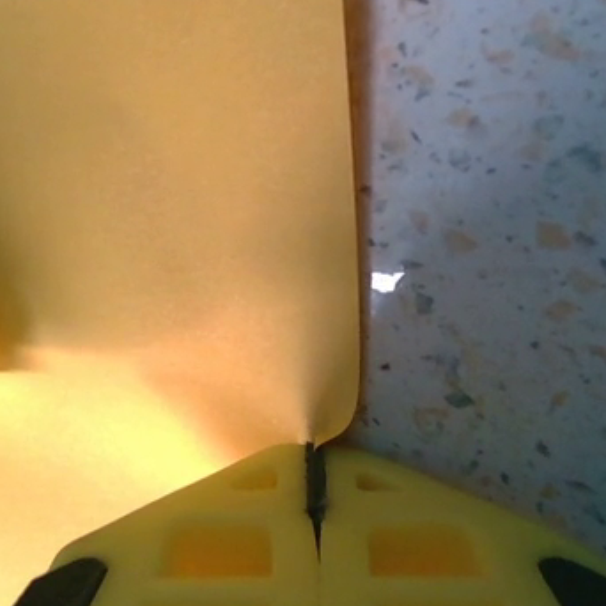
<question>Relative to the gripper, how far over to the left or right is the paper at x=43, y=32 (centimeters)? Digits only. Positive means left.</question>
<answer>3.2</answer>
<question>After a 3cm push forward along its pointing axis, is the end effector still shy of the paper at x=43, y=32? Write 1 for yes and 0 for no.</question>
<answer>0</answer>
